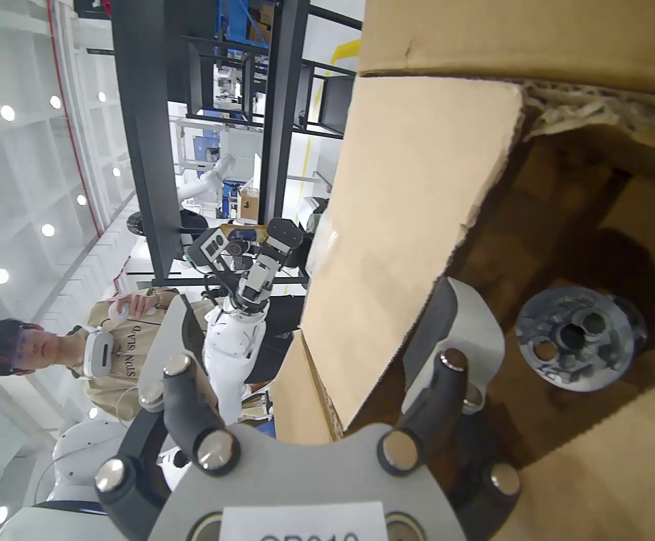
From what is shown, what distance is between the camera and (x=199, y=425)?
63 millimetres

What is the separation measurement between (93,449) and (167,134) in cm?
77.3

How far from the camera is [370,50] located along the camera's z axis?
129mm

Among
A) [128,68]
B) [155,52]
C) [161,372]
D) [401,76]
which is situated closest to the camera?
[161,372]

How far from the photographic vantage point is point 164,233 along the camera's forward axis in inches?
27.34

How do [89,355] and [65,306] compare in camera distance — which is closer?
[89,355]

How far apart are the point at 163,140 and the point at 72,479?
776 millimetres

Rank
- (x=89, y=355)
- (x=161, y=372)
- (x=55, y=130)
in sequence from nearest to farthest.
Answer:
(x=161, y=372)
(x=89, y=355)
(x=55, y=130)

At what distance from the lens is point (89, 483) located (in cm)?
38.9

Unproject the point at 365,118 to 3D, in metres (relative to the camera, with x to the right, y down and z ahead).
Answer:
(0.028, -0.093, 0.145)

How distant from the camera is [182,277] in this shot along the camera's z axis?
29.30 inches

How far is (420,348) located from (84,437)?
64.1 centimetres

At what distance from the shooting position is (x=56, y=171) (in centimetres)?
358.1

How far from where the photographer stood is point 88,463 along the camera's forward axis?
40.6 cm

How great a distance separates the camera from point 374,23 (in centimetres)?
12.3

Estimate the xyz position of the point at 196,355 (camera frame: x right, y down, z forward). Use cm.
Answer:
(-4.6, 3.1, 9.4)

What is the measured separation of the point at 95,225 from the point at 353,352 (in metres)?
6.076

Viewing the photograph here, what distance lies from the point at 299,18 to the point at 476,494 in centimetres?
70.0

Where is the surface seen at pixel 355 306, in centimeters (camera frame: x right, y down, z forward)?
(2.6, 2.4, 17.3)

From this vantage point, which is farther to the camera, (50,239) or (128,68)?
(50,239)

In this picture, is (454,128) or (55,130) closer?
(454,128)

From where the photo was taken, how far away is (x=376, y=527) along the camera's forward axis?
4.4 cm

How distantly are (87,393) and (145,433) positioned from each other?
114.1 cm
